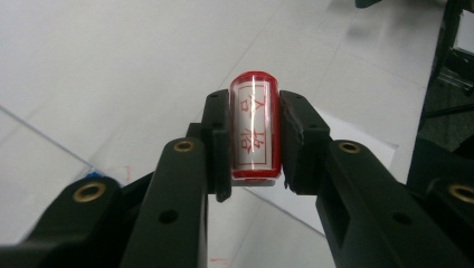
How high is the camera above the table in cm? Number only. 20.8
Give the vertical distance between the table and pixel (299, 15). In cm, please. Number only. 0.0
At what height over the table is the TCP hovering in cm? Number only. 11.4
